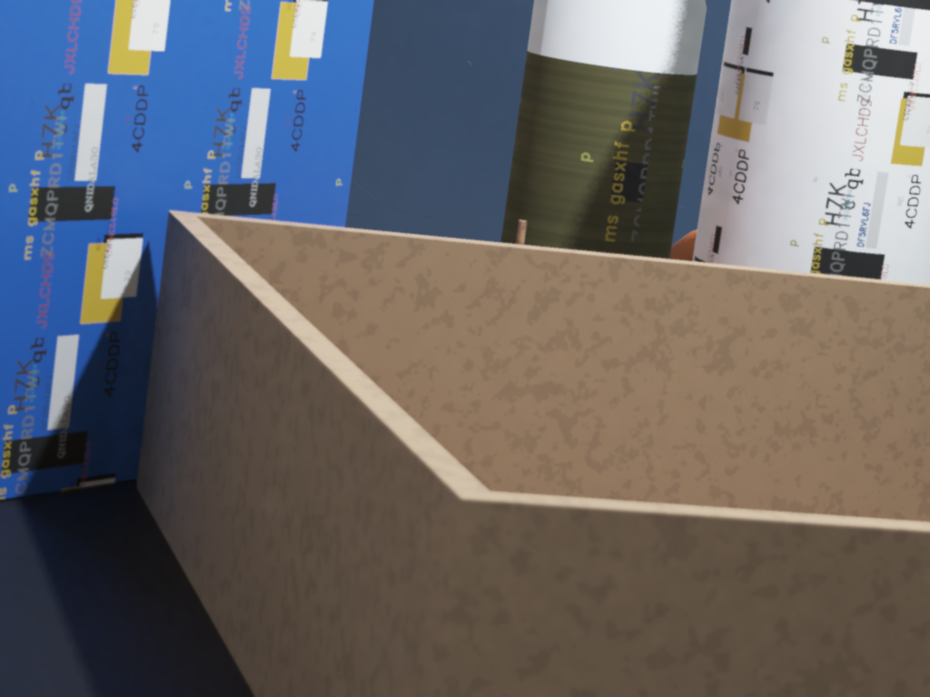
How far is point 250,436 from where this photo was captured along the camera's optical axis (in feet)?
1.88

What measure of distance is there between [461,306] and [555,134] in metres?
0.21

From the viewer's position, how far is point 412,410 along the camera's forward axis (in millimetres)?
719

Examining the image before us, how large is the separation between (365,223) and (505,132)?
9.2 centimetres

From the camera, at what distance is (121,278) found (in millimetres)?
695

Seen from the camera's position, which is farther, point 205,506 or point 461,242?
point 461,242

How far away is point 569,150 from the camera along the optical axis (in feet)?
2.99

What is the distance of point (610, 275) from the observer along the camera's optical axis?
0.73 meters

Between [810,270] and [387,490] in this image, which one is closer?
[387,490]

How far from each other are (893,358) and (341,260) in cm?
16.3

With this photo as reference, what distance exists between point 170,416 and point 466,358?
0.299 ft

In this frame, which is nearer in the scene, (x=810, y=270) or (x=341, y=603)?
(x=341, y=603)

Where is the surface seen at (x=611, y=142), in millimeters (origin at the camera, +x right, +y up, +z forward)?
(50, 70, 909)

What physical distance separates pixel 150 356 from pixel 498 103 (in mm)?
655

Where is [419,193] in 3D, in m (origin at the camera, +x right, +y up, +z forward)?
(-0.024, 0.080, 1.369)

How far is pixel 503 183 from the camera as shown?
53.09 inches

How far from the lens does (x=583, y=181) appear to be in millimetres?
911

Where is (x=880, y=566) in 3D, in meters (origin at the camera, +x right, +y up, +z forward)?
(0.068, -0.036, 0.435)

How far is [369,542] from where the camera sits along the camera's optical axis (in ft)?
1.53

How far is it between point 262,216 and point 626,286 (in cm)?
10.2

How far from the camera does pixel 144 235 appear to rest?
27.50 inches

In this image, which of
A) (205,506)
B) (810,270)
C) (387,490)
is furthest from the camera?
(810,270)

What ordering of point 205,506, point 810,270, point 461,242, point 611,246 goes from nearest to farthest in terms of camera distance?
point 205,506
point 461,242
point 810,270
point 611,246
